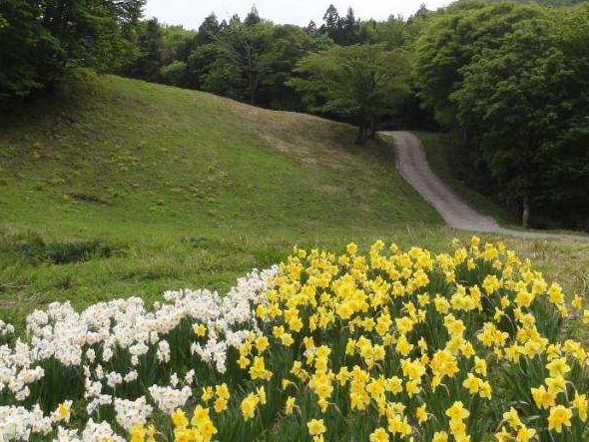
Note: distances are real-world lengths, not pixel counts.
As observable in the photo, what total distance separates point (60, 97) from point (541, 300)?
25.7m

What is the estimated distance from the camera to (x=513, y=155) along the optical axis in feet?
102

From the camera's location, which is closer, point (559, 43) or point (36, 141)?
point (36, 141)

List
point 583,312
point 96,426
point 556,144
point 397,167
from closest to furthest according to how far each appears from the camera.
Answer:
point 96,426, point 583,312, point 556,144, point 397,167

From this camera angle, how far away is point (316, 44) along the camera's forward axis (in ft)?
166

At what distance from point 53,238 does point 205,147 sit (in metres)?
16.9

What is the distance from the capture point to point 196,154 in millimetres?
26513

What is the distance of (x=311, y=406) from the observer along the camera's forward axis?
300 cm

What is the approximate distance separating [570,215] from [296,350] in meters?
30.3

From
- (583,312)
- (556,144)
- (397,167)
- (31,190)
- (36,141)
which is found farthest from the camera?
(397,167)

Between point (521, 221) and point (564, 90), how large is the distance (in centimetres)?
663

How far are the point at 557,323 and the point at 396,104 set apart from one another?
3723cm

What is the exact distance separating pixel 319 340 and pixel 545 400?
6.02ft

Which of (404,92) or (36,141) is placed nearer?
(36,141)

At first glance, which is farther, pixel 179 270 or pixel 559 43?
pixel 559 43

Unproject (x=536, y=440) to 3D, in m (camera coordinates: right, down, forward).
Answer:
(1.06, 0.98, 2.87)

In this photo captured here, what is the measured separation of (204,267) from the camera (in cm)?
822

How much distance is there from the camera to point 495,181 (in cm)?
3436

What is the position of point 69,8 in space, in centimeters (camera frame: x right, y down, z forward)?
(-958, -902, 2425)

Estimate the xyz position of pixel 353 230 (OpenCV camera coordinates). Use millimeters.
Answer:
(2075, 338, 22529)

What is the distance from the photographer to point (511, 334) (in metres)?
4.35

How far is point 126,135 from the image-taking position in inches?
1009

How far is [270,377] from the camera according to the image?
359 centimetres
